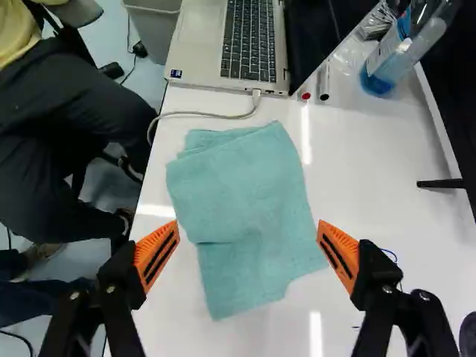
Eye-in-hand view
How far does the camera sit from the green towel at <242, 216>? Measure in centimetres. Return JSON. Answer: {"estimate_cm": 21.9}
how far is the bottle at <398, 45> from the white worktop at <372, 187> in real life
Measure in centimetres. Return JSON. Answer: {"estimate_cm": 23.9}
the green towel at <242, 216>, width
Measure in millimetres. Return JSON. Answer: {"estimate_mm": 173}
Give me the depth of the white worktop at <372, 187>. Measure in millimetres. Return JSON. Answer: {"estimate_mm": 294}
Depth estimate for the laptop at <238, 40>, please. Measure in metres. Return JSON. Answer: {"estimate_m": 0.350}
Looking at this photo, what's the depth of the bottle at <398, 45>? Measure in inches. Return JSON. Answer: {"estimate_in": 11.3}
